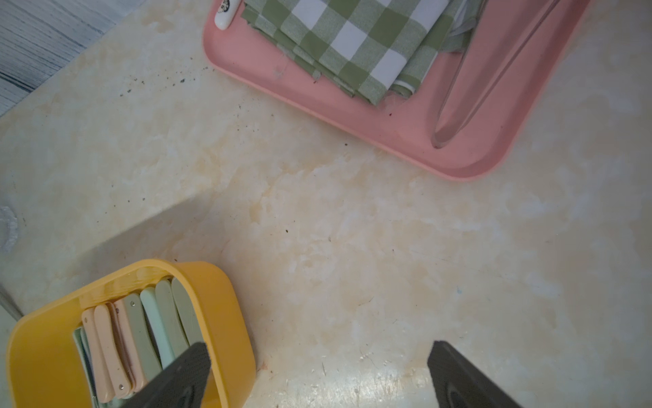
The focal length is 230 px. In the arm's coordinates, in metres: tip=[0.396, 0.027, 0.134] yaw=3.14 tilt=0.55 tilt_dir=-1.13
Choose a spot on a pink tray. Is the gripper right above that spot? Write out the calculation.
Pink tray: at (397, 128)
Spot straight below the gripper: (356, 274)
Gap right in the image ≈ 0.036 m
Gap up in the image ≈ 0.120 m
Image right, in the arm's axes = (cos(yaw), sin(yaw)) = (cos(3.14), sin(3.14)) = (-1.000, 0.002)
Image up, in the arm's axes = (-sin(yaw), cos(yaw)) = (-0.002, -1.000)
Move = gap right · image right + gap up · image up = 0.036 · (-1.000, 0.002) + 0.120 · (-0.002, -1.000) = (-0.036, -0.120) m
Target = tip + move = (0.396, 0.027) + (-0.036, -0.120) = (0.360, -0.093) m
Length of the move = √((-0.036)² + (-0.120)²) = 0.125 m
Lined up (within 0.02 m)? 0.125 ≥ 0.02, so no
